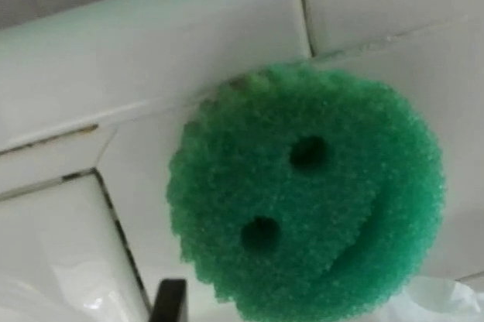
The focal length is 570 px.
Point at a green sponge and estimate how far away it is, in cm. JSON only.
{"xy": [306, 190], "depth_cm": 19.5}
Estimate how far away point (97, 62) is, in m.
0.212
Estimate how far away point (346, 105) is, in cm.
18.5
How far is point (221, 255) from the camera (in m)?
0.202
